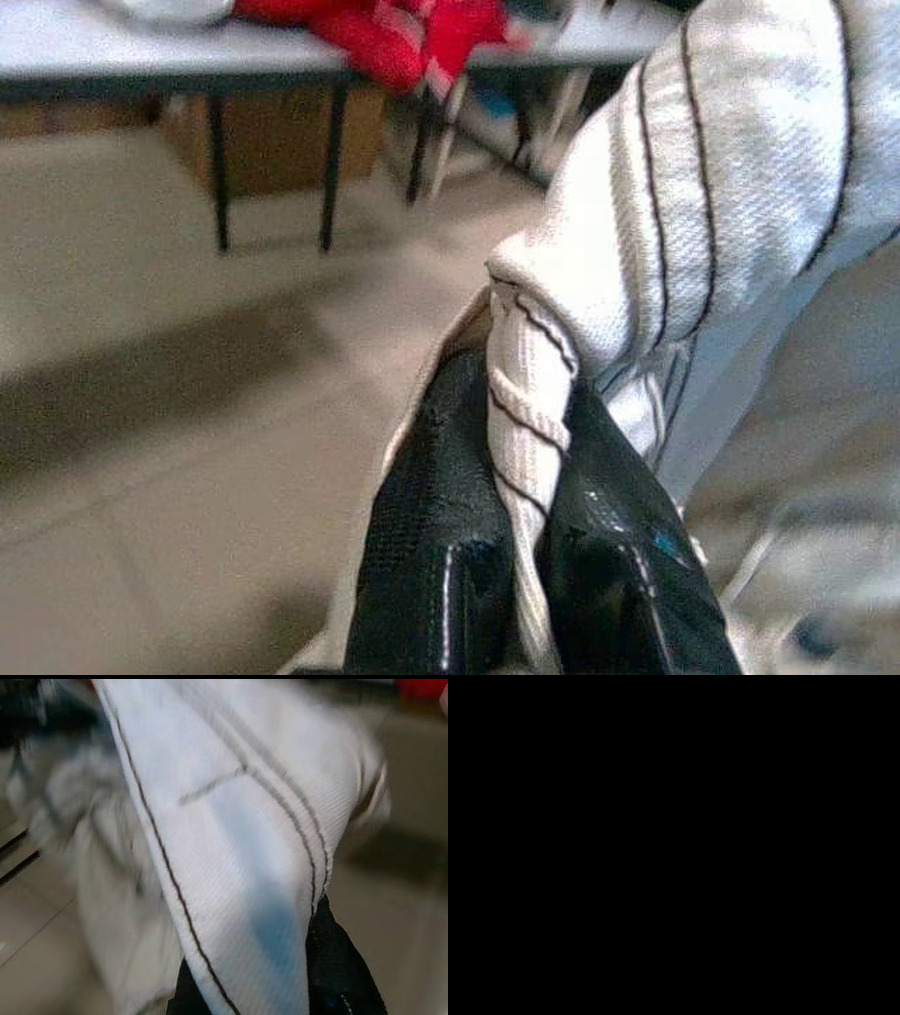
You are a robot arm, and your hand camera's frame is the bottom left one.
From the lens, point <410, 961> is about 33.7in away.
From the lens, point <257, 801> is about 2.8in away.
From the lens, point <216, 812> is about 2.8in away.
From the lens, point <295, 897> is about 2.4in away.
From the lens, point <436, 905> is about 36.1in away.
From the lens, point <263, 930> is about 2.3in away.
